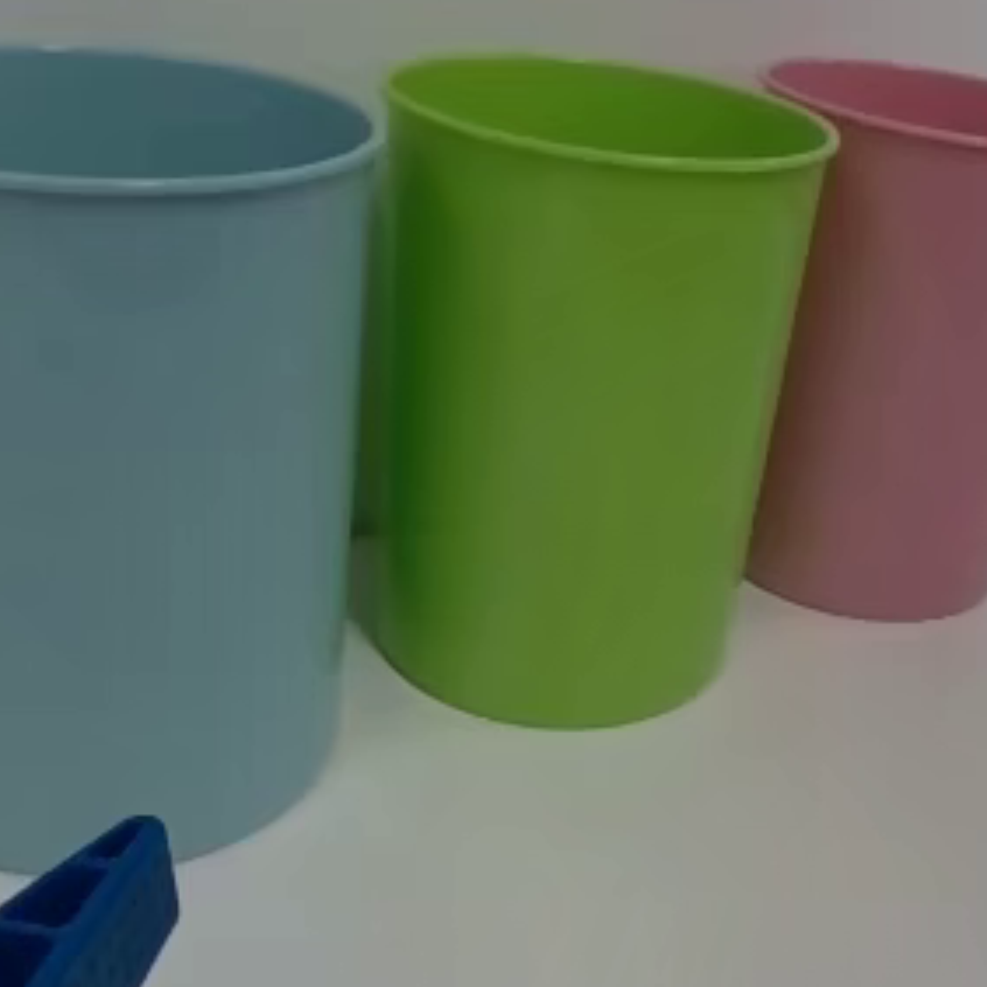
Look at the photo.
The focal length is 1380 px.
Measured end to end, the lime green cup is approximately 266 mm.
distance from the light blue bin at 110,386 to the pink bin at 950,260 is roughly 331 mm
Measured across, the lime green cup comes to 142 mm.
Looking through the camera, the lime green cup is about 451 mm away.
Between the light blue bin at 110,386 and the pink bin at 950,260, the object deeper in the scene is the pink bin.
